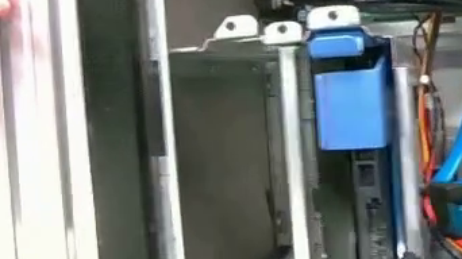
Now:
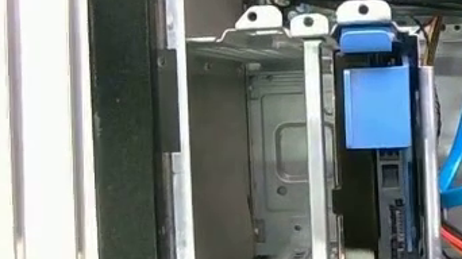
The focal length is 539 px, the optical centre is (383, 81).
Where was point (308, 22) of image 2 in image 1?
[282, 29]
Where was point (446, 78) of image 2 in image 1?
[459, 71]
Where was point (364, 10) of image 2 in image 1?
[333, 15]
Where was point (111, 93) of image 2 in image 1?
[100, 103]
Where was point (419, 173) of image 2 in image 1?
[397, 172]
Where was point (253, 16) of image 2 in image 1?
[231, 26]
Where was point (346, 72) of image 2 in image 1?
[318, 76]
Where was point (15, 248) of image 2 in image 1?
[65, 237]
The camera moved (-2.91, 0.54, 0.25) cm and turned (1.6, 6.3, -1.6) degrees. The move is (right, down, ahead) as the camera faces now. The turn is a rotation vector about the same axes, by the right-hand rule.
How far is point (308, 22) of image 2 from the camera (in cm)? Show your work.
Same point in image 1: (282, 29)
Lens distortion: small
Corrected for the turn = (282, 29) rotated by (-1.6, -6.3, 1.6) degrees = (221, 39)
Disparity in x = 221 - 308 = -87 px
Pixels from centre = 221 - 383 = -162 px
Depth = (focal length × move right - pixels from centre × move ahead) / disparity = (539 × (-2.91) - (-162) × 0.25) / (-87) = (-1568.49 - (-40.5)) / (-87) = -1527.99 / (-87) = 17.6 cm
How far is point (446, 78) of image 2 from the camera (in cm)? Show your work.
Same point in image 1: (459, 71)
Lens distortion: small
Corrected for the turn = (459, 71) rotated by (-1.6, -6.3, 1.6) degrees = (399, 87)
Disparity in x = 399 - 446 = -47 px
Pixels from centre = 399 - 383 = 16 px
Depth = (focal length × move right - pixels from centre × move ahead) / disparity = (539 × (-2.91) - 16 × 0.25) / (-47) = (-1568.49 - 4) / (-47) = -1572.49 / (-47) = 33.5 cm
